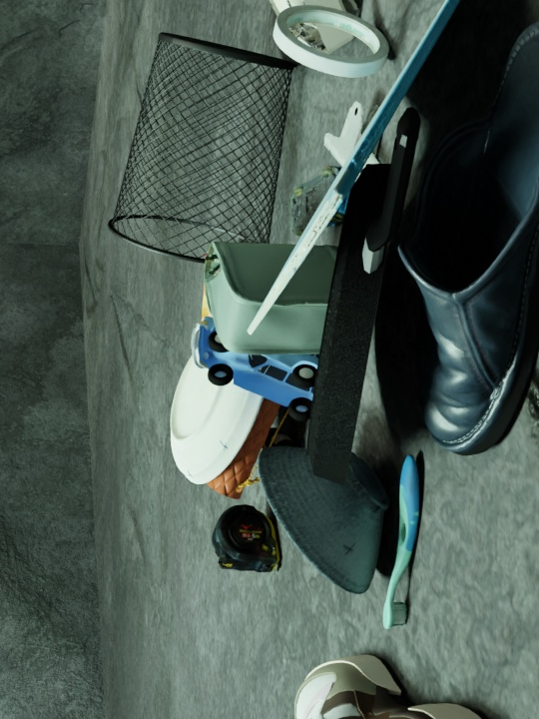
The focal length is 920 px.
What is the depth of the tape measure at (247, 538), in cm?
101.0
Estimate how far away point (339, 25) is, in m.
0.723
